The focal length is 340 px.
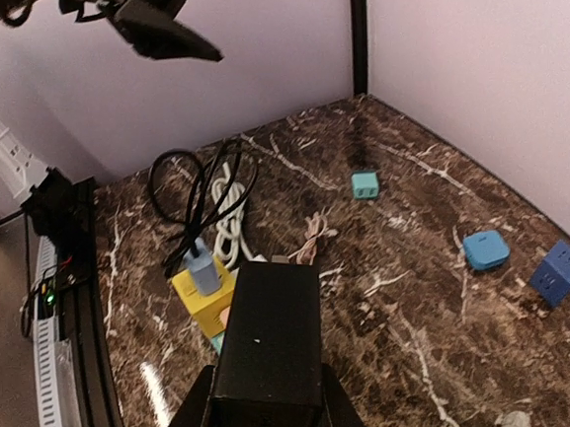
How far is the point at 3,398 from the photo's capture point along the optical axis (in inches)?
12.43

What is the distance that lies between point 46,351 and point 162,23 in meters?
0.46

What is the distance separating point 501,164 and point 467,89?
159 millimetres

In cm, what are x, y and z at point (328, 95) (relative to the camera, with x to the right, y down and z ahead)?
(11.8, -31.5, 86.3)

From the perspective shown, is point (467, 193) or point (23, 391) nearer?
point (23, 391)

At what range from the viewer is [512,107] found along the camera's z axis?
0.49m

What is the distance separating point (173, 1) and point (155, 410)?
426 mm

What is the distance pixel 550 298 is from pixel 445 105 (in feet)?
1.47

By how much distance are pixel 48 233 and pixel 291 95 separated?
24.74 inches

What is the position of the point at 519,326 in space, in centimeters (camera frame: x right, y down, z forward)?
(30.7, 14.8, 35.4)

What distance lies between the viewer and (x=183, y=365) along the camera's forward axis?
1.219 feet

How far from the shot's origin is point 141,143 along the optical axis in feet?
2.30

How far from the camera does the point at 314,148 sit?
0.67 m

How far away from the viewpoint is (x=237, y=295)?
9.4 centimetres

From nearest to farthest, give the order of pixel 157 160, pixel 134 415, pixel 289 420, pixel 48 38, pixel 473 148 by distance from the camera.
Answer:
pixel 289 420, pixel 134 415, pixel 48 38, pixel 473 148, pixel 157 160

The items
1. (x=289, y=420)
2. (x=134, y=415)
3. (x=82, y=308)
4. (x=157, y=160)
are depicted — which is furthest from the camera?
(x=157, y=160)

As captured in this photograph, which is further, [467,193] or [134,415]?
[467,193]

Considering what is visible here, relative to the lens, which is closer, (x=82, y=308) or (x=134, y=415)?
(x=134, y=415)

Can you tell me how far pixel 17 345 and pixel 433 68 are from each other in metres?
0.93

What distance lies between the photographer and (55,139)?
591mm

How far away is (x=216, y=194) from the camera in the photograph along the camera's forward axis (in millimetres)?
546

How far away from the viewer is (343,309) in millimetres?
413

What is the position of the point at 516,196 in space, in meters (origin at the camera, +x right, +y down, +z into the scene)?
(0.420, -0.028, 0.518)
